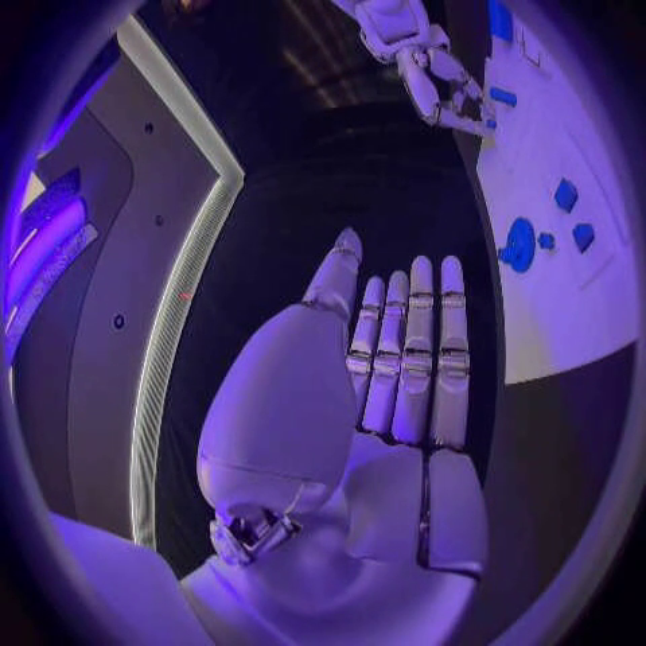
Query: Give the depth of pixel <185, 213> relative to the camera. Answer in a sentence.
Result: From where the picture was taken, pixel <185, 213> is about 1156 mm away.
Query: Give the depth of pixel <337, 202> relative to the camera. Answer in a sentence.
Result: From where the picture was taken, pixel <337, 202> is about 909 mm away.
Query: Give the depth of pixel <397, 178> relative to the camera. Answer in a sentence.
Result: From where the picture was taken, pixel <397, 178> is about 804 mm away.
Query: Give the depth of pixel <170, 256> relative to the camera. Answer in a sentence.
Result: From where the picture was taken, pixel <170, 256> is about 1106 mm away.
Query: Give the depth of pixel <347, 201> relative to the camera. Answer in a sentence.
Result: From where the picture was taken, pixel <347, 201> is about 883 mm away.
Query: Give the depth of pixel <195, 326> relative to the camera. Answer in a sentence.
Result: From where the picture was taken, pixel <195, 326> is about 1078 mm away.
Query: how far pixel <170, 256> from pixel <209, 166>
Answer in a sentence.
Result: Taking depth into account, pixel <170, 256> and pixel <209, 166> are 766 mm apart.
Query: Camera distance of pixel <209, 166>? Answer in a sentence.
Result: Pixel <209, 166> appears at a camera distance of 1243 mm.
